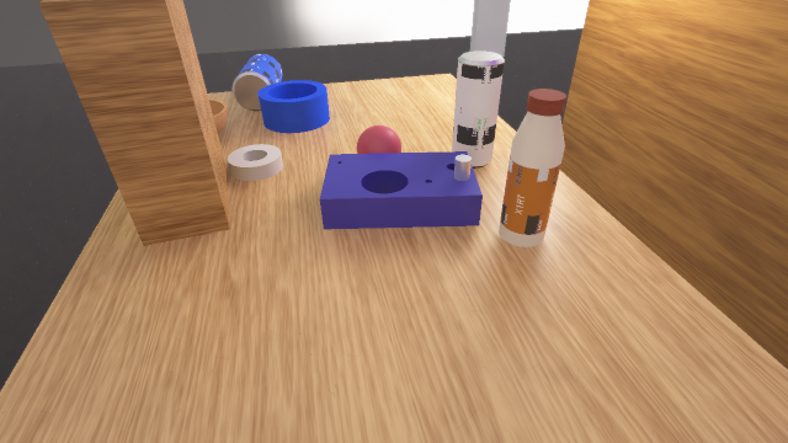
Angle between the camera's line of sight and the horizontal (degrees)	35
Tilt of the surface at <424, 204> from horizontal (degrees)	90
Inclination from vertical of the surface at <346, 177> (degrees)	90
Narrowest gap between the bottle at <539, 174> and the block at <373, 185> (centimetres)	2.0
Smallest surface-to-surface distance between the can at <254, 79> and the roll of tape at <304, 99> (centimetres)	0.9
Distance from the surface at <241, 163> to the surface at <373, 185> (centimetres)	17.7
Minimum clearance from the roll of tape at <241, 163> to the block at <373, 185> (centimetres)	7.6
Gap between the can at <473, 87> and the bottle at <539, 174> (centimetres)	11.7
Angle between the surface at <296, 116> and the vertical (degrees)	0
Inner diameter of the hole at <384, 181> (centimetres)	5.0
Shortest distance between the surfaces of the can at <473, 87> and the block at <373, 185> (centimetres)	2.5
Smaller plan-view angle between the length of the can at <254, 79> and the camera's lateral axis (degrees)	85
